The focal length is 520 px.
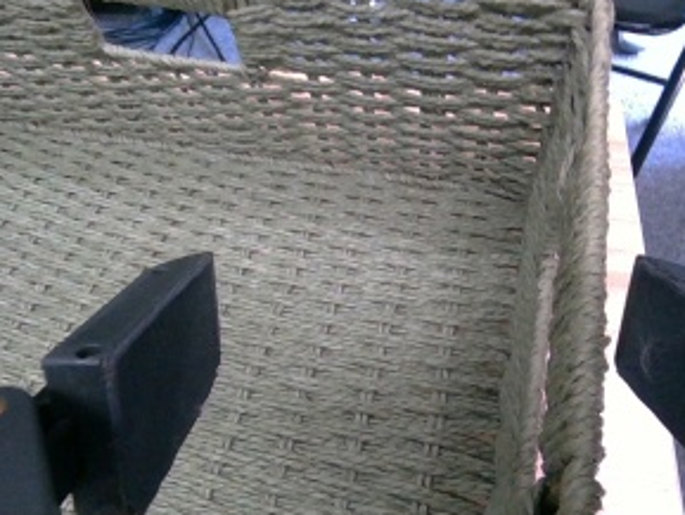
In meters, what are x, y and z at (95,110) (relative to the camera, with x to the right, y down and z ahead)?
(-0.146, -0.088, 0.313)

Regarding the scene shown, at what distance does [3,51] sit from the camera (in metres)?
0.292

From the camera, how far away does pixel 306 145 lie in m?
0.287

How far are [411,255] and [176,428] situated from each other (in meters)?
0.188

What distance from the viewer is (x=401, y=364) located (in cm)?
22.4

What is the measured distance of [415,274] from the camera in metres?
0.250

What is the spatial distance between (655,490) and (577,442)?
0.440 ft

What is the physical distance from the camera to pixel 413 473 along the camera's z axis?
198 millimetres

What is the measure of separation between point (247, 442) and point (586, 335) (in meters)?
0.153

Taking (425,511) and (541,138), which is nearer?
(425,511)

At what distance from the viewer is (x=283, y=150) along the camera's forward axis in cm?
29.6

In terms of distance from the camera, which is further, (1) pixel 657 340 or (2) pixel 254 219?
(2) pixel 254 219

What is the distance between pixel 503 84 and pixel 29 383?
246 mm

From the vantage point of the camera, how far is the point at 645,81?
1.167 metres

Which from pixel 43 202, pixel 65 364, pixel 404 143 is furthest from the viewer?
pixel 43 202

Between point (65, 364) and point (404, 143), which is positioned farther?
point (404, 143)

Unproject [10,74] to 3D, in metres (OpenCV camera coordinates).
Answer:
(-0.193, -0.106, 0.308)

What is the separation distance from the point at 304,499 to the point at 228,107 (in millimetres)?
195

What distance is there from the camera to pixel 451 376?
0.219m

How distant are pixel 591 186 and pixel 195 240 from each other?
0.204 meters

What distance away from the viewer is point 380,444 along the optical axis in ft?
0.673

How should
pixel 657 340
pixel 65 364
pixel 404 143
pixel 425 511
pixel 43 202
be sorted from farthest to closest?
pixel 43 202, pixel 404 143, pixel 425 511, pixel 657 340, pixel 65 364

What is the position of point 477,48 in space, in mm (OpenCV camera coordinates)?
(55, -84, 205)
